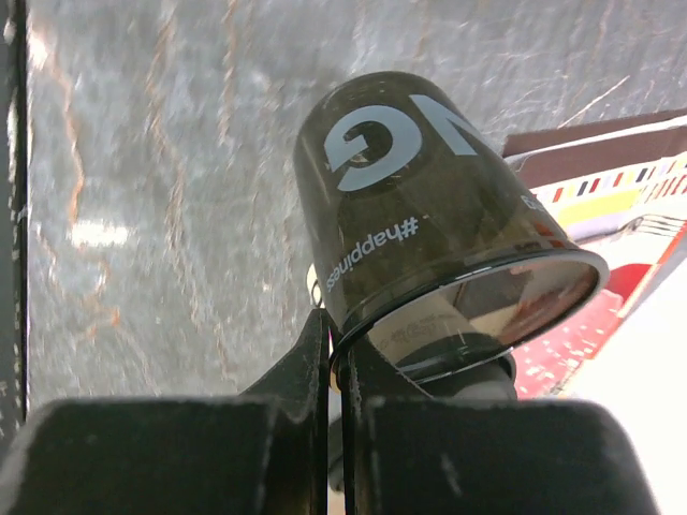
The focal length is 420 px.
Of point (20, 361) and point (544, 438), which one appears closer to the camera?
point (544, 438)

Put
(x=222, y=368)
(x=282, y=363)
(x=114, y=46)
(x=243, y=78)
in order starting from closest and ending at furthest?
(x=282, y=363), (x=114, y=46), (x=243, y=78), (x=222, y=368)

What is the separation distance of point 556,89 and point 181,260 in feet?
0.832

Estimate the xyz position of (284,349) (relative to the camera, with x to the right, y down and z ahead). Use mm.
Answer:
(-42, 68, 315)

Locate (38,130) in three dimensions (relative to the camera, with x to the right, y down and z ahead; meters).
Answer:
(-0.120, -0.051, 0.164)

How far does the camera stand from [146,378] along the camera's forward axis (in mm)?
274

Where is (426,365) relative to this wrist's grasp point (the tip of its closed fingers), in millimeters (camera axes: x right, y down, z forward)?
(39, 26, 35)

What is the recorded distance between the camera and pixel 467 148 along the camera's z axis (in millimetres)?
122

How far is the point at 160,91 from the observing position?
0.174 metres

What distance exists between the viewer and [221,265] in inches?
9.55

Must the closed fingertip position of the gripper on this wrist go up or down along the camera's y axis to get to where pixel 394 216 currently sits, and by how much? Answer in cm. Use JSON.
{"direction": "up", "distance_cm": 3.2}

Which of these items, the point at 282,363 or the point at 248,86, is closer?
the point at 282,363

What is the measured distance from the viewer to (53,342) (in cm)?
22.7

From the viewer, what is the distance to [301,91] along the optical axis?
199 millimetres

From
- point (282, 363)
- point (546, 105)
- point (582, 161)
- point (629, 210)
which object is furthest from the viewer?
point (629, 210)

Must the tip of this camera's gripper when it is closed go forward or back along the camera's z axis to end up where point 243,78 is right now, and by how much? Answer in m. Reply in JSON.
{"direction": "forward", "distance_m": 0.036}

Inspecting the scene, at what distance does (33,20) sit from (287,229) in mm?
142

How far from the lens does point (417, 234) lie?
0.106 m

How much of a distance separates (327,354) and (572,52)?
10.11 inches

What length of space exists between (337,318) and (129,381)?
0.217 m

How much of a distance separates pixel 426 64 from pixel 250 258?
14.4 centimetres

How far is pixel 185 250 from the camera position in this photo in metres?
0.227

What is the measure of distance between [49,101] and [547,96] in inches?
10.68

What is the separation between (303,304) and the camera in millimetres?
293

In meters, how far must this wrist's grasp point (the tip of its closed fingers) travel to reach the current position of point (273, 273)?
0.122

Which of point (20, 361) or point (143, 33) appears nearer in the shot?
point (143, 33)

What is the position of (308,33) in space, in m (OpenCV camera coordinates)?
(-0.015, -0.099, 0.184)
